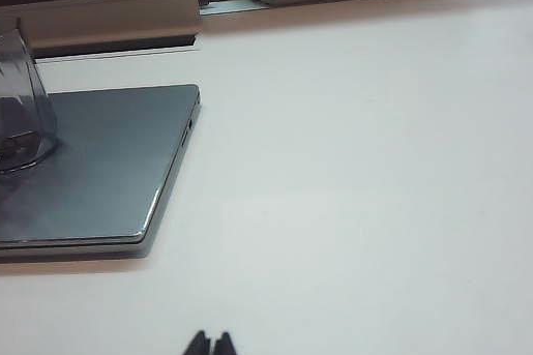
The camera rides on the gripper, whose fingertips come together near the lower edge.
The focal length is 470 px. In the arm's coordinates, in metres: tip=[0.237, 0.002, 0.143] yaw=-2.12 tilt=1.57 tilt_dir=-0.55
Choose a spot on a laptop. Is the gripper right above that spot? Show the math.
Laptop: at (90, 203)
Going straight down, the gripper lands: below the picture
Gap right in the picture ≈ -0.124 m
Gap up in the picture ≈ 0.206 m
Picture right, in the arm's axes = (cos(yaw), sin(yaw)) = (cos(-2.12), sin(-2.12)) = (-0.522, -0.853)
Picture up, in the arm's axes = (-sin(yaw), cos(yaw)) = (0.853, -0.522)
Move = gap right · picture right + gap up · picture up = -0.124 · (-0.522, -0.853) + 0.206 · (0.853, -0.522) = (0.240, -0.002) m
Target = tip + move = (0.237, 0.002) + (0.240, -0.002) = (0.477, 0.000) m
Length of the move = √(0.240² + (-0.002)²) = 0.240 m
Lined up (within 0.02 m)? 0.240 ≥ 0.02, so no
